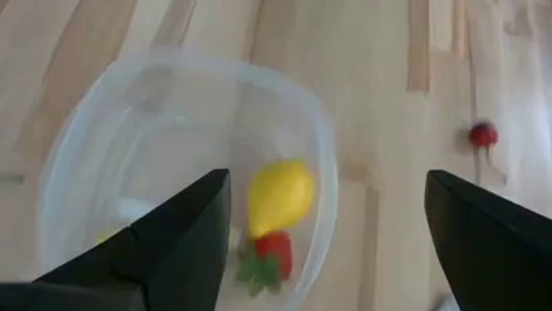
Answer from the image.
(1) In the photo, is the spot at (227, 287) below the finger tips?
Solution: yes
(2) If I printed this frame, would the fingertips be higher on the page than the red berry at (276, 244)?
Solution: yes
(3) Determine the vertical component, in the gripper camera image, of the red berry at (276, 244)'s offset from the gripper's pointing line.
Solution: 5.0 inches down
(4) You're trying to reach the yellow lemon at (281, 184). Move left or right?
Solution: left
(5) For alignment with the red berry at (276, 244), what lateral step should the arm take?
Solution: 1.0 inches left
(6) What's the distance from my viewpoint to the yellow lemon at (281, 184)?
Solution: 11.4 inches
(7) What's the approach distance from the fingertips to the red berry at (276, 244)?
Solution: 5.8 inches
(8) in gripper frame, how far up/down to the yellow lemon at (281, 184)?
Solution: 3.5 inches down
